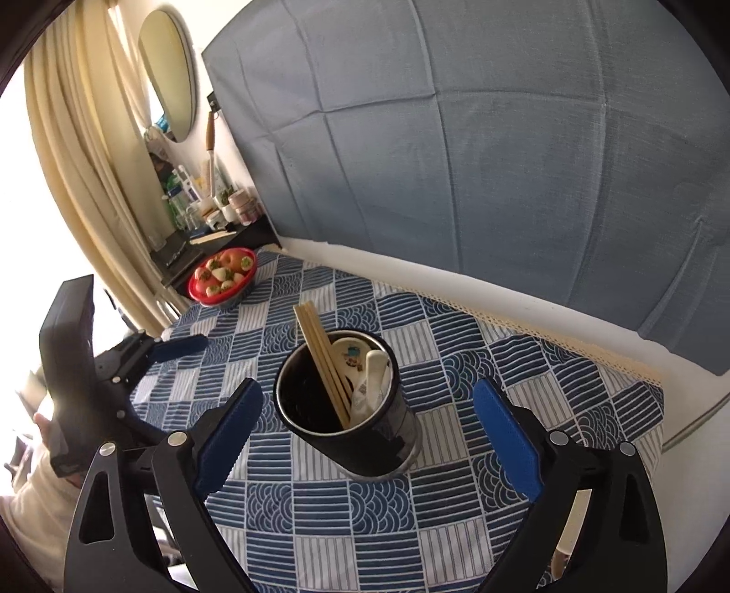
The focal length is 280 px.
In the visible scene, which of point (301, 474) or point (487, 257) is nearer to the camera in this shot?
point (301, 474)

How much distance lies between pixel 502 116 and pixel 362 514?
0.490 m

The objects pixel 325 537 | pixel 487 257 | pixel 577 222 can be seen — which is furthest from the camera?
pixel 487 257

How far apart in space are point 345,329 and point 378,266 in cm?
35.3

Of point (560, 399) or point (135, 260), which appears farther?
point (135, 260)

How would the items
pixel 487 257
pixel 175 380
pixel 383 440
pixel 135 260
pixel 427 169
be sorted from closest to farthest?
pixel 383 440, pixel 427 169, pixel 487 257, pixel 175 380, pixel 135 260

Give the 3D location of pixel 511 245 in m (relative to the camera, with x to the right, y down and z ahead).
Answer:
(0.216, -0.085, 0.365)

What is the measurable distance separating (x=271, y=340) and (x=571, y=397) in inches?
19.53

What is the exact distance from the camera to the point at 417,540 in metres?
0.219

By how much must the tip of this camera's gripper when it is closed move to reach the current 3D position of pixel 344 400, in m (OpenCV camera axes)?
(-0.021, 0.058, 0.133)

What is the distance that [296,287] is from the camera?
59.3cm

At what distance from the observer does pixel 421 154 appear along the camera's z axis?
357 mm

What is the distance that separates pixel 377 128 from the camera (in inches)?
14.37

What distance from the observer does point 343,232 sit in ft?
2.000

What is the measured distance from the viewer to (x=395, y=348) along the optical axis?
420 millimetres

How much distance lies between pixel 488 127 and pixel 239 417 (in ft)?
1.201

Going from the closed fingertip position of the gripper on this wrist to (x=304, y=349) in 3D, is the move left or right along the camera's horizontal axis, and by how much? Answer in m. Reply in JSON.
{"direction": "left", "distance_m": 0.056}

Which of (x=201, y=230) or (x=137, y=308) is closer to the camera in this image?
(x=201, y=230)

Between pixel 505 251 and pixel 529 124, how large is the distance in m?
0.197

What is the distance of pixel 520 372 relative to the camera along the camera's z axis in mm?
327

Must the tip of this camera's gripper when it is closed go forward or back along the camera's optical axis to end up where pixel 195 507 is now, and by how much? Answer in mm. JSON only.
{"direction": "back", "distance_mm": 85}

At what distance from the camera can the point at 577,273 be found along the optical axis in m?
0.313

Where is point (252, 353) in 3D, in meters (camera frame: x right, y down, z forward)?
(-0.205, 0.094, 0.484)

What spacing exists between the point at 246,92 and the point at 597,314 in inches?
31.60

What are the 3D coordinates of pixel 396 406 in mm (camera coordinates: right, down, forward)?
(24, 78, 202)

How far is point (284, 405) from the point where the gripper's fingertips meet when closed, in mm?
118

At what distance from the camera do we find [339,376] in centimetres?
25.8
